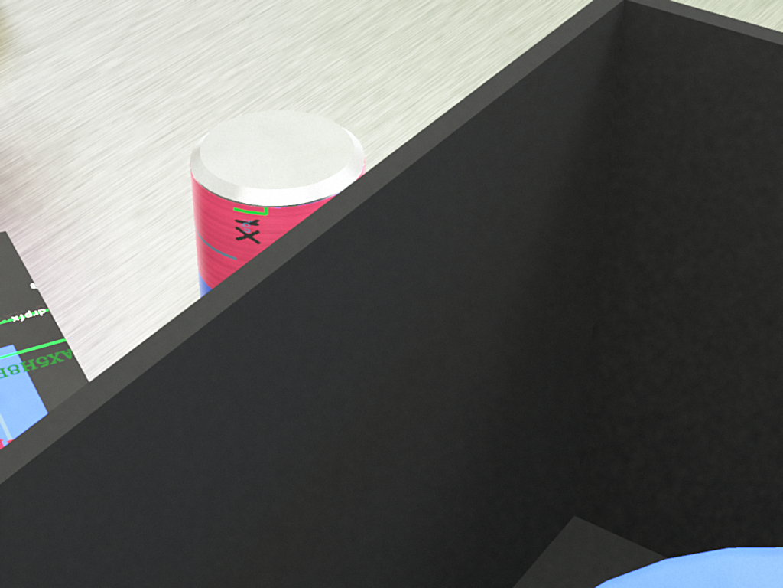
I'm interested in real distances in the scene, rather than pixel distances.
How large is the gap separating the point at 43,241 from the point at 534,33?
1.080 feet

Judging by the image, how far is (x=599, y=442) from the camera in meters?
0.613

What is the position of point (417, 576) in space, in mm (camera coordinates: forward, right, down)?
(531, 8, 90)

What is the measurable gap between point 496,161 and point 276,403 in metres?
0.105

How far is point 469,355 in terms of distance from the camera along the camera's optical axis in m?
0.507

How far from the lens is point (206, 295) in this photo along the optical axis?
38.7 centimetres

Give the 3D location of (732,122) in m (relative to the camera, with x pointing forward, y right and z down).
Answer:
(0.512, 0.105, -0.052)

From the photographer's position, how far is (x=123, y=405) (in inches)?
14.24

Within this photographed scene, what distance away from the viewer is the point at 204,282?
0.646 m

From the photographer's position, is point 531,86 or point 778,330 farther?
point 778,330

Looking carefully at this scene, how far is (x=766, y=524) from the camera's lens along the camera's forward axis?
586mm

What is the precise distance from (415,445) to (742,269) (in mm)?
125

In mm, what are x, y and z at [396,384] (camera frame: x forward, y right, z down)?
(471, 1, 26)

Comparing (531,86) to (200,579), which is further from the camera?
(531,86)

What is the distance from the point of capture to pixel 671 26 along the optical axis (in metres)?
0.508

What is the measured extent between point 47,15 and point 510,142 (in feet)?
1.870

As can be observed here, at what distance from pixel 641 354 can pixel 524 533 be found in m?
0.079

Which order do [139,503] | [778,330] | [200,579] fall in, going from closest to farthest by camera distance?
[139,503] → [200,579] → [778,330]

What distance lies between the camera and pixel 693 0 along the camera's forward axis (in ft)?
3.298

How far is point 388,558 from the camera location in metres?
0.507

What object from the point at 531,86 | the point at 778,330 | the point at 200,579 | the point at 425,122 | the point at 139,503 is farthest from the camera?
the point at 425,122

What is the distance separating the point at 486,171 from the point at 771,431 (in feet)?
0.519

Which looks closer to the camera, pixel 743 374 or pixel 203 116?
pixel 743 374
